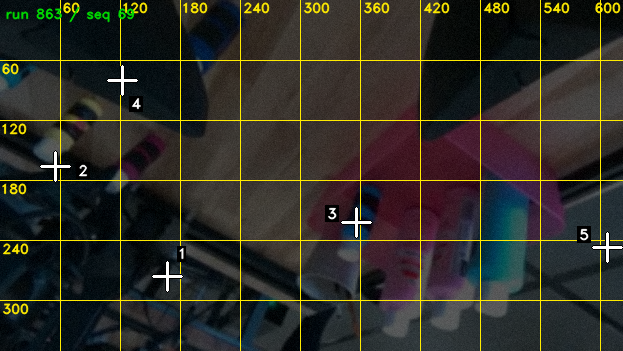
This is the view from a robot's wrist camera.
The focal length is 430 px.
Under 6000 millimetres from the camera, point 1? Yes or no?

Yes.

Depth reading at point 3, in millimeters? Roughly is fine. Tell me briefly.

510 millimetres from the camera.

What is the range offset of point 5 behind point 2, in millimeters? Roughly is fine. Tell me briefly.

About 922 millimetres.

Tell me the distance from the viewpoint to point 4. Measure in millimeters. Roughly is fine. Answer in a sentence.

I'd say 77 millimetres.

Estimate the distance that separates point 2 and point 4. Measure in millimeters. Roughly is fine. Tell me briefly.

approx 823 millimetres

